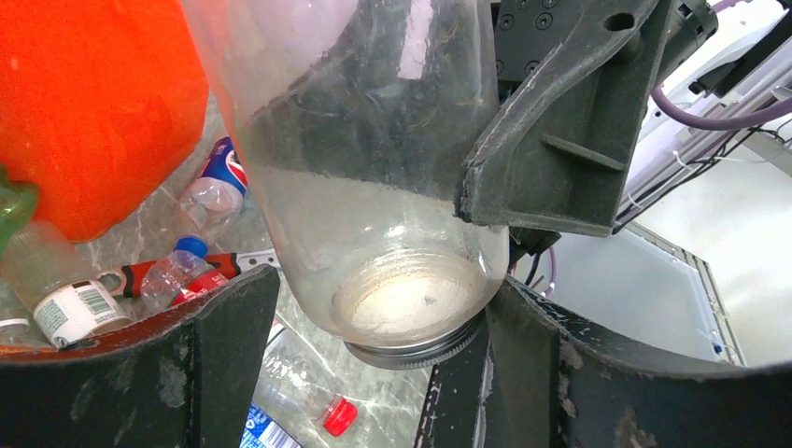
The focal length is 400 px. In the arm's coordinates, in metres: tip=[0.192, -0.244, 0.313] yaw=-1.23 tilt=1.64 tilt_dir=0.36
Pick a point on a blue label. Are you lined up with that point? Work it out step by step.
Blue label: pixel (223, 170)
Where the gripper would land, going straight down: (378, 273)
Gap right in the image ≈ -0.117 m
Gap up in the image ≈ 0.271 m
Image right, in the arm's axes = (cos(yaw), sin(yaw)) = (cos(-1.23), sin(-1.23)) = (0.334, -0.942)
Image up, in the arm's axes = (-sin(yaw), cos(yaw)) = (0.942, 0.334)
Move = gap right · image right + gap up · image up = -0.117 · (0.334, -0.942) + 0.271 · (0.942, 0.334) = (0.216, 0.201) m
Target = tip + move = (0.192, -0.244) + (0.216, 0.201) = (0.408, -0.043) m
Length of the move = √(0.216² + 0.201²) = 0.295 m
Lined up (within 0.02 m)? 0.295 ≥ 0.02, so no
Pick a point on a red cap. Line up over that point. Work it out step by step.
Red cap: pixel (342, 415)
Where the gripper would land, going straight down: (378, 273)
Gap right in the image ≈ 0.057 m (as if seen from straight overhead; perspective puts the point's pixel left of the landing spot)
Gap up in the image ≈ 0.035 m (as if seen from straight overhead; perspective puts the point's pixel below the landing spot)
Image right, in the arm's axes = (cos(yaw), sin(yaw)) = (cos(-1.23), sin(-1.23)) = (0.334, -0.942)
Image up, in the arm's axes = (-sin(yaw), cos(yaw)) = (0.942, 0.334)
Move = gap right · image right + gap up · image up = 0.057 · (0.334, -0.942) + 0.035 · (0.942, 0.334) = (0.052, -0.042) m
Target = tip + move = (0.192, -0.244) + (0.052, -0.042) = (0.244, -0.286) m
Length of the move = √(0.052² + (-0.042)²) = 0.067 m
Lined up already (within 0.02 m)? 0.067 ≥ 0.02, so no
